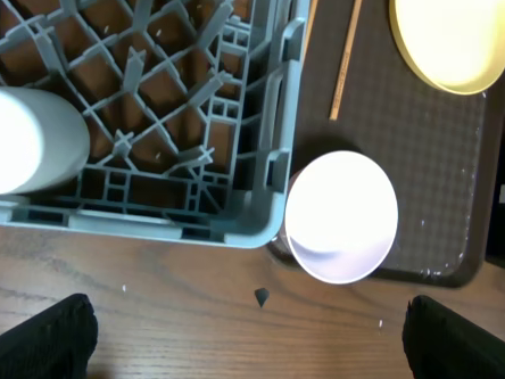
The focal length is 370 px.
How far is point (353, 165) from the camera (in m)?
0.349
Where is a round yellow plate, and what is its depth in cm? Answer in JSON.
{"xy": [450, 15], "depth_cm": 43.6}
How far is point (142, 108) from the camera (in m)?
0.305
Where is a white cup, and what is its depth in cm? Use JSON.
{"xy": [6, 136], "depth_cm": 19.2}
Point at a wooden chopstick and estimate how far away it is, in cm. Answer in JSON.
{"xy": [337, 105], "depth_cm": 38.1}
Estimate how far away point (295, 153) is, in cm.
36.7
